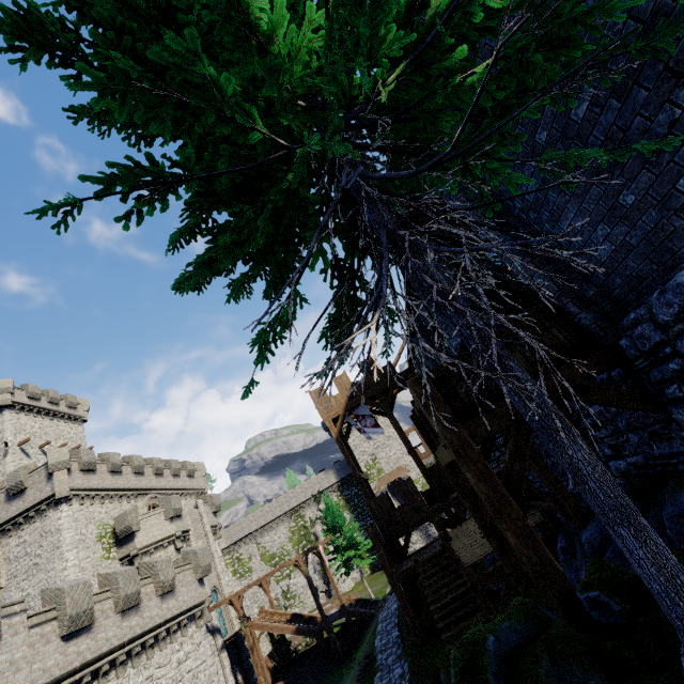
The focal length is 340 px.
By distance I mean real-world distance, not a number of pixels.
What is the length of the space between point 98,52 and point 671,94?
4.90 m

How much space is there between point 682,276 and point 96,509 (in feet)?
125

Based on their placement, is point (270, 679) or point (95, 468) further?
point (95, 468)

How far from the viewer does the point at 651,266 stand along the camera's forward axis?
4449mm

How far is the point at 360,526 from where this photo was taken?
175 ft

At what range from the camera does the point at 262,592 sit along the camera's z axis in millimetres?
52469

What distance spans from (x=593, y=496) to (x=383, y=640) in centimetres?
2039

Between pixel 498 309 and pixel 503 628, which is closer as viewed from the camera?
pixel 503 628

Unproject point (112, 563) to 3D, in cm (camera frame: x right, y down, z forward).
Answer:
(-1849, 1788, 2758)

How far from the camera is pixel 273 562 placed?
53.8 meters

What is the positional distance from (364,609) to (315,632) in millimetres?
4221

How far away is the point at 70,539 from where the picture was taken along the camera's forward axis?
25.6 meters

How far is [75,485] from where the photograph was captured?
91.1 feet

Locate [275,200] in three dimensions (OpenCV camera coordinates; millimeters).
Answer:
(-825, -1748, 4223)

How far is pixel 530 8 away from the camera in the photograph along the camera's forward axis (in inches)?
114

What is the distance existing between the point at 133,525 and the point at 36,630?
52.8 feet

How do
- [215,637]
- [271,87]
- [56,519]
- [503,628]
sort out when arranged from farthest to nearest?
[215,637]
[56,519]
[503,628]
[271,87]

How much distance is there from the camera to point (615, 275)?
5.02m

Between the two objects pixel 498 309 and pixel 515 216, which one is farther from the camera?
pixel 498 309

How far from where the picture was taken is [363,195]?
3506 millimetres

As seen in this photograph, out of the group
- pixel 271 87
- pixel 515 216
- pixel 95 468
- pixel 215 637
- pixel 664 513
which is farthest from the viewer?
pixel 95 468

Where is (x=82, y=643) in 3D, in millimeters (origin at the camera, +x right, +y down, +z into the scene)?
(-11492, 13387, 15164)

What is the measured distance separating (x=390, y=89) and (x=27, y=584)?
37310 mm
